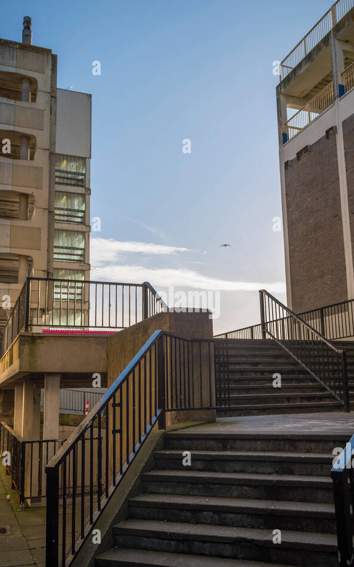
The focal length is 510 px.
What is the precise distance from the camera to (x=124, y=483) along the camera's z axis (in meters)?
5.22

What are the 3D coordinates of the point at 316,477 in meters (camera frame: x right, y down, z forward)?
(1.30, 1.81, 4.59)

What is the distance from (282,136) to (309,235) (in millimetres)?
5590

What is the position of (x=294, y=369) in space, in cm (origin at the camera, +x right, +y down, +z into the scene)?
(268, 196, 1139)

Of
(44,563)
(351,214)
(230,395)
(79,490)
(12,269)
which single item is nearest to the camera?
(44,563)

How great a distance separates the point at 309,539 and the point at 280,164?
21.9 metres

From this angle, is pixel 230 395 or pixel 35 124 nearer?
pixel 230 395

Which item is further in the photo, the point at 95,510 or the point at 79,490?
the point at 79,490

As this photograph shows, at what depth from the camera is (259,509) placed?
4.34 m

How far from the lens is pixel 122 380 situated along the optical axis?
205 inches

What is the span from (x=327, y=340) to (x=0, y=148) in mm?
27829

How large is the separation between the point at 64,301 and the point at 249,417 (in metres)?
31.1

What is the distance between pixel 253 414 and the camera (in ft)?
30.3

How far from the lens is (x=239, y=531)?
425 cm

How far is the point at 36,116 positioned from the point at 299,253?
18.9 m

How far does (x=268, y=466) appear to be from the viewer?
4.93 m

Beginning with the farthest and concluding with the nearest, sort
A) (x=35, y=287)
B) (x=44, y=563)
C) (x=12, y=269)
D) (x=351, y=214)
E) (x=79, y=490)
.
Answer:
(x=12, y=269) → (x=35, y=287) → (x=351, y=214) → (x=79, y=490) → (x=44, y=563)

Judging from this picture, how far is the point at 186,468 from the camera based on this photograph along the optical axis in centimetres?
539

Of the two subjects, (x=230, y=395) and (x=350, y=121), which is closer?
(x=230, y=395)

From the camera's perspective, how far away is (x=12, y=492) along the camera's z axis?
1140 cm

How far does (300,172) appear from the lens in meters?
22.5

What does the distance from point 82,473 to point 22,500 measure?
6.40 meters

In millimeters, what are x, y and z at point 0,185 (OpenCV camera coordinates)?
(-10262, -5607, 30534)
